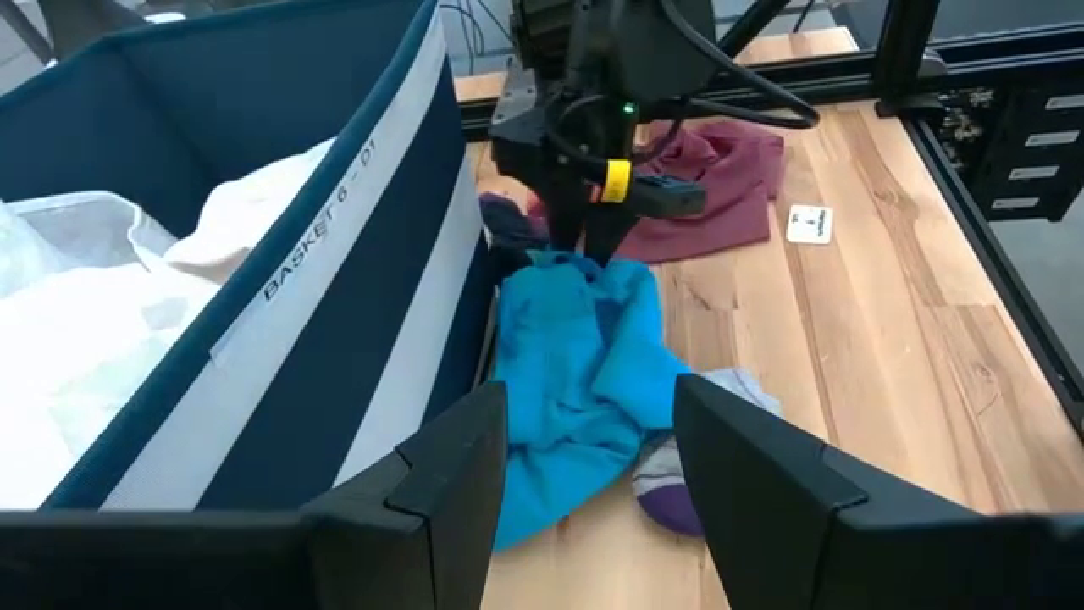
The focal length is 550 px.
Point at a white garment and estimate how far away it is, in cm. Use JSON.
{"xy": [246, 204], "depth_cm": 32.6}
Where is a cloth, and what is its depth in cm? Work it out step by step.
Pixel: (588, 370)
Endpoints: (589, 259), (591, 495)
Size in pixels = √((591 - 589)² + (495 - 259)²) = 236 px
Physical size ≈ 16.9 cm
Distance = focal length × physical size / size in pixels = 550 × 16.9 / 236 = 39.4 cm
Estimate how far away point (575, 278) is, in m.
0.401
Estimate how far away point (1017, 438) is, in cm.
33.5
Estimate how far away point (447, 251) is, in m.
0.347
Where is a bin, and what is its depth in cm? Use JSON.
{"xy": [322, 358], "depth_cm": 21.1}
